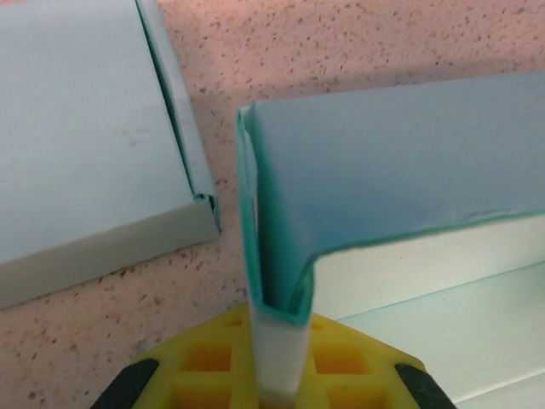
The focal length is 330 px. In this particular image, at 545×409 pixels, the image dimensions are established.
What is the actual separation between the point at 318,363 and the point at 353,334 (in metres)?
0.010

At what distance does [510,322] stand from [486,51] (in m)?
0.151

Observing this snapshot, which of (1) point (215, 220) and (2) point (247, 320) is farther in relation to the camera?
(1) point (215, 220)

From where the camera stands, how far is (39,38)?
0.122 m

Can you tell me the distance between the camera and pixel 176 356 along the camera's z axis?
0.064 meters

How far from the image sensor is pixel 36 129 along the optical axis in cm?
11.0

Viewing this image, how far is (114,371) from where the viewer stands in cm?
12.7

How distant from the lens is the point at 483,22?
20.0 centimetres

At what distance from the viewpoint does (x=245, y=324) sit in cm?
7.9

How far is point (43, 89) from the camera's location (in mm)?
115

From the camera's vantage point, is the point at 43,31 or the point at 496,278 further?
the point at 496,278

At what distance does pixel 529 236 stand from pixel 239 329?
0.130 m

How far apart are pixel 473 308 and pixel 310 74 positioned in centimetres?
13.8

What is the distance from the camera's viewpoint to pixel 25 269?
0.340ft

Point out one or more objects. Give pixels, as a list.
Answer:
- box [400, 153]

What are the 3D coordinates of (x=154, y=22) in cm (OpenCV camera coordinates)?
(-4.6, -7.1, 12.9)

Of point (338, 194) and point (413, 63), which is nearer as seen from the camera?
point (338, 194)

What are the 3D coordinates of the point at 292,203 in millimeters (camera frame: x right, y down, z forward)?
(4, 0, 61)
